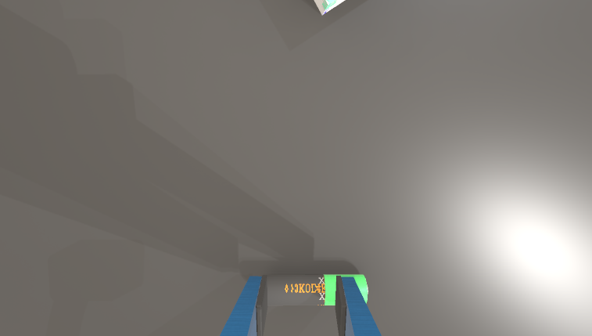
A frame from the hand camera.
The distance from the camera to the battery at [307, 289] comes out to one hundred fifty-two millimetres.
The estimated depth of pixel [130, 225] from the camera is one hundred fifty-four millimetres.
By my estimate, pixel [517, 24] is one hundred twenty-seven millimetres from the camera.
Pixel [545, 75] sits one hundred thirty-four millimetres from the camera.
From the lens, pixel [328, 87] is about one hundred thirty-five millimetres away.
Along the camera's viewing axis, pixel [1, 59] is one hundred thirty millimetres out.
